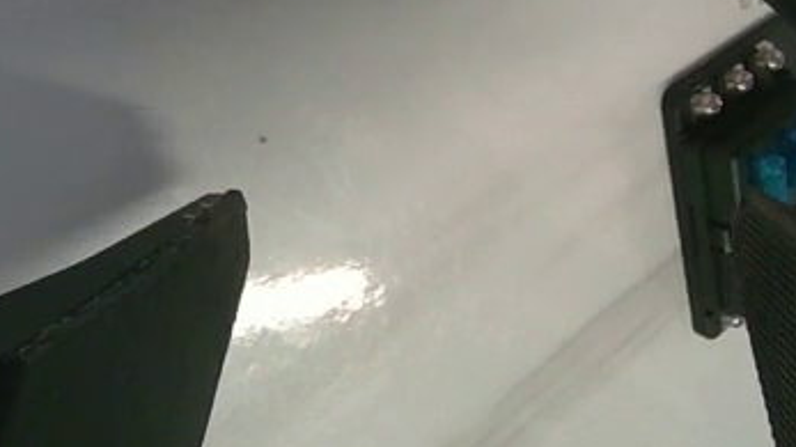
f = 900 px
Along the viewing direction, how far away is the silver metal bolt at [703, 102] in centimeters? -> 24.1cm
